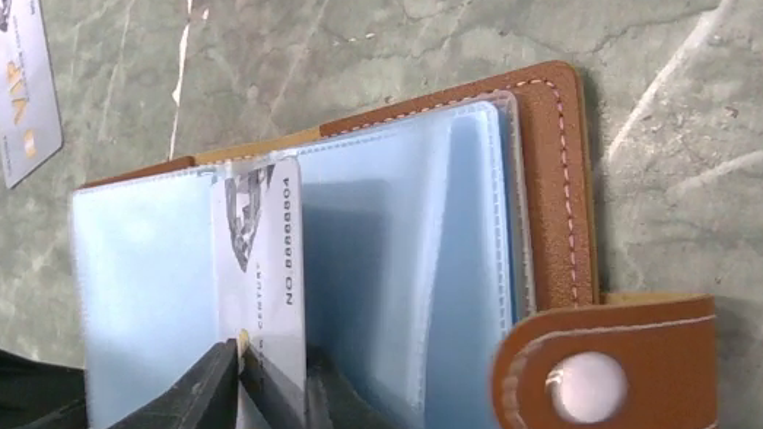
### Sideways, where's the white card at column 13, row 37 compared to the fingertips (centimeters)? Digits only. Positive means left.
+11.4

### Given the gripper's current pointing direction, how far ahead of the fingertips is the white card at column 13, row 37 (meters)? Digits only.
0.167

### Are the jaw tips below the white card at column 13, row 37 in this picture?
yes

